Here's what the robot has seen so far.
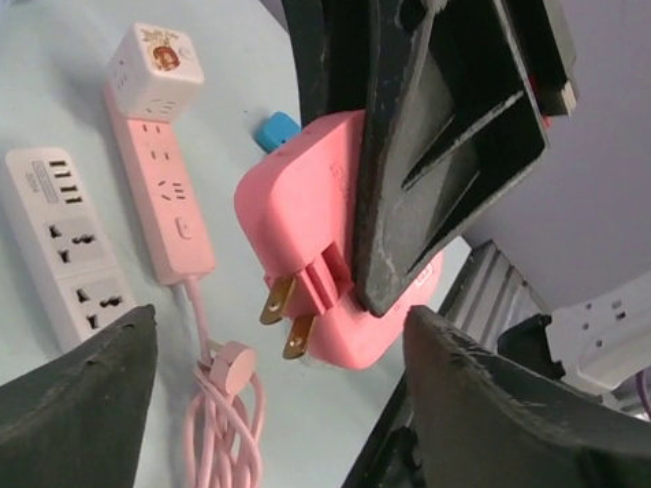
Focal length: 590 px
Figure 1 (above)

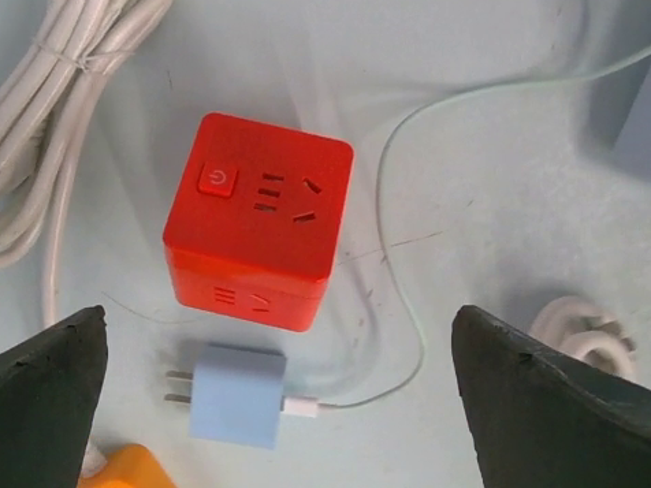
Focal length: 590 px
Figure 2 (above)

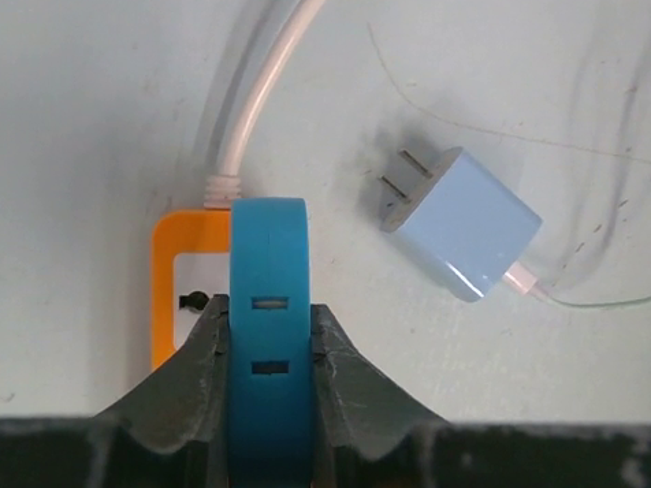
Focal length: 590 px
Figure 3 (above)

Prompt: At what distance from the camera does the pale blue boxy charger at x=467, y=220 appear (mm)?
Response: roughly 216 mm

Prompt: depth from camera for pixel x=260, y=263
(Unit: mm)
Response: roughly 119 mm

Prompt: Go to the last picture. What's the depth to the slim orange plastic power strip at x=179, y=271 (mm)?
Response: roughly 195 mm

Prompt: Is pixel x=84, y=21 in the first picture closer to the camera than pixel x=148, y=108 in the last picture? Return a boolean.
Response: false

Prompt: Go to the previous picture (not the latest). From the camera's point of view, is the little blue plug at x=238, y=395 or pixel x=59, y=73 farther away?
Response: the little blue plug at x=238, y=395

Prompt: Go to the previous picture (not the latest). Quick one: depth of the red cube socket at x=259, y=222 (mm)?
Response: roughly 205 mm

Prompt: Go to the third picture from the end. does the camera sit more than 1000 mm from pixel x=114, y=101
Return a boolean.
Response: false

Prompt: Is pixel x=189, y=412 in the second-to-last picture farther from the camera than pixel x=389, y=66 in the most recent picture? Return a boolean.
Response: true

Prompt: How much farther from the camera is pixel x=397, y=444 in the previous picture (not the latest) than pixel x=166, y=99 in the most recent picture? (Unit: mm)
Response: 87 mm

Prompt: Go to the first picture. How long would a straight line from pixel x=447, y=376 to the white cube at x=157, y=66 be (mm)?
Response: roughly 412 mm

